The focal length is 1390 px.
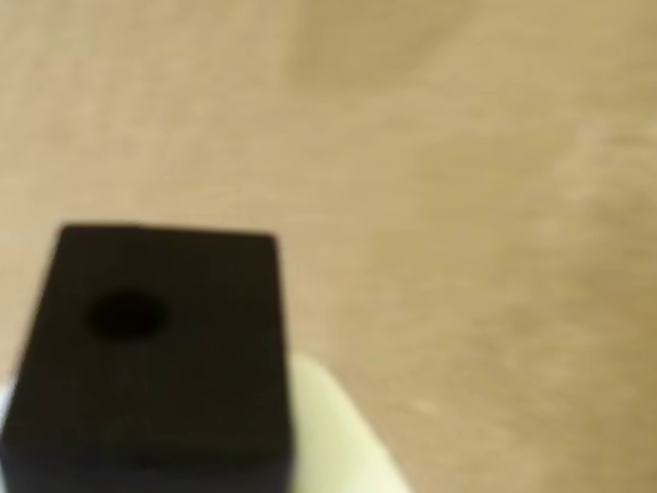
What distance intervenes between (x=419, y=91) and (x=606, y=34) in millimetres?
23

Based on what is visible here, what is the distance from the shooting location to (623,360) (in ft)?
0.630

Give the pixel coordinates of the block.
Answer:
(152, 384)

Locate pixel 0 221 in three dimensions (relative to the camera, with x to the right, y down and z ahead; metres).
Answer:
(-0.040, -0.003, 0.164)

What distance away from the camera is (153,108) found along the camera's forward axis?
0.159 meters

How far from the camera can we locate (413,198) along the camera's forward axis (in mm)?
171

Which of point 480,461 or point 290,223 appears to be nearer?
point 290,223

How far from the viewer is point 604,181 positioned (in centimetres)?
17.4

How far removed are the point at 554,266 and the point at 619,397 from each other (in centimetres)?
2.7

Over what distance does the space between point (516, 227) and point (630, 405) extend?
3.8 centimetres

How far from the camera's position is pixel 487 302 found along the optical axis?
182 mm

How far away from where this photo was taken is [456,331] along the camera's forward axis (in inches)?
7.23

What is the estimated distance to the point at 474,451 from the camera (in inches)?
7.74

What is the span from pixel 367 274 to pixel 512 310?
0.070 ft

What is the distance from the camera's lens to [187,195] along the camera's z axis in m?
0.165

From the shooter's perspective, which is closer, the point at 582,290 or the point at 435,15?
the point at 435,15

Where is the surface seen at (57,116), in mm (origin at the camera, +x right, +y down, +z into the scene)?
(-31, -15, 158)
